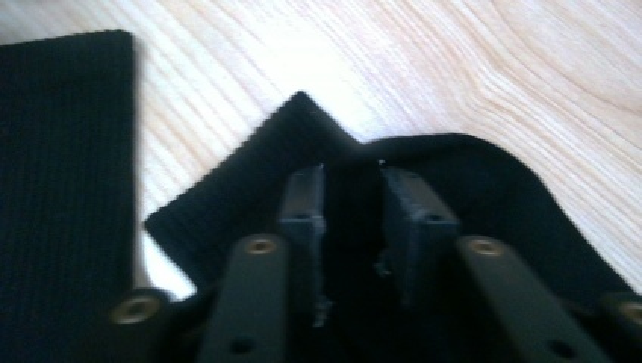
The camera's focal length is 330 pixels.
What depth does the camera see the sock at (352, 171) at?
9.9 cm

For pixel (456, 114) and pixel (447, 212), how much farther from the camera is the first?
5.5 cm

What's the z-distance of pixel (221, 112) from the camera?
12.5 cm

